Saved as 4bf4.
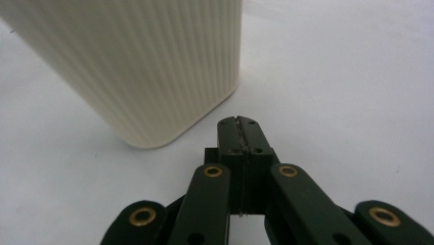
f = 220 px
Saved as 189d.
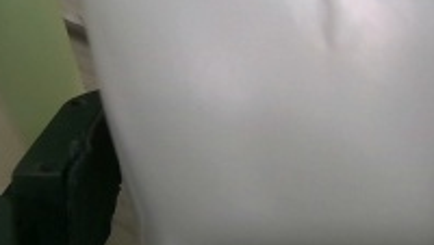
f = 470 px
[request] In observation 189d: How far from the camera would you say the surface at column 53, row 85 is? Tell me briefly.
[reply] Looks like 138 millimeters.
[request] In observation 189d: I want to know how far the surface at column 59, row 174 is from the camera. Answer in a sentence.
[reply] It's roughly 72 millimeters from the lens.
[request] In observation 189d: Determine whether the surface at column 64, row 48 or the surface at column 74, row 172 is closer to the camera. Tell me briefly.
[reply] Should be the surface at column 74, row 172.
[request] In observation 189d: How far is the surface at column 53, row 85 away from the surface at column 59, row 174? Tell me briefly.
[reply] Best guess: 73 millimeters.
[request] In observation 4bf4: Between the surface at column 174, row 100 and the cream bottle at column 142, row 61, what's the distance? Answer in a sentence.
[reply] It's about 33 millimeters.
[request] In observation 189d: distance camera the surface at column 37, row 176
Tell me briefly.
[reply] Depth: 72 millimeters.
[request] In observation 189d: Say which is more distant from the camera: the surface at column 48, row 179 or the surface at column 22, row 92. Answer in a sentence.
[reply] The surface at column 22, row 92 is deeper.
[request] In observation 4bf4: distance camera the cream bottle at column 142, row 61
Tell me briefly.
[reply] Depth: 94 millimeters.
